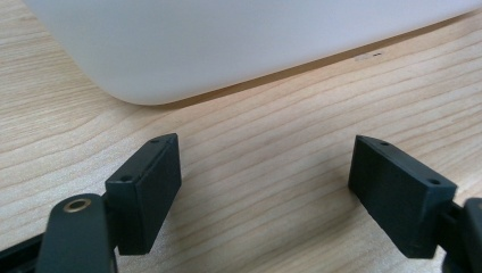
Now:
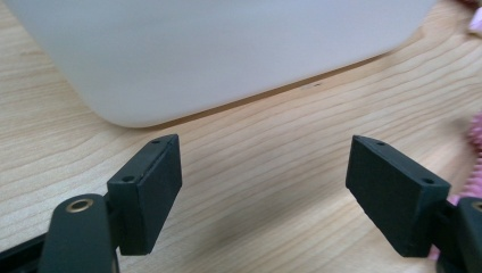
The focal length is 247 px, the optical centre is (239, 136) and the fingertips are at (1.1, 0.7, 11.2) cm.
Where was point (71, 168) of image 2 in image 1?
[69, 155]
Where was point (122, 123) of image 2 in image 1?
[132, 100]
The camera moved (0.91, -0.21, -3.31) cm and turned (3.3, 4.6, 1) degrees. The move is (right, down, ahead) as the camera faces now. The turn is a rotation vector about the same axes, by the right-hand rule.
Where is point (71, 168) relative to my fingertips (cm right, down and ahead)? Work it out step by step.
Match in image 1: (69, 155)
Lens distortion: small
Corrected for the turn = (69, 155) rotated by (-3.3, -4.6, -1) degrees = (37, 174)
Disparity in x = 37 - 71 = -34 px
Pixels from centre = 37 - 239 = -202 px
Depth = (focal length × move right - pixels from centre × move ahead) / disparity = (247 × 0.91 - (-202) × (-3.31)) / (-34) = (224.77 - 668.62) / (-34) = -443.85 / (-34) = 13.1 cm
Right of the camera ≈ -9.1 cm
Down from the camera ≈ 1.8 cm
Offset = (right, down, depth) - fingertips = (-9.1, 1.8, 13.1) - (1.1, 0.7, 11.2) = (-10.2, 1.1, 1.9) cm
Is that point where the fingertips would close? no
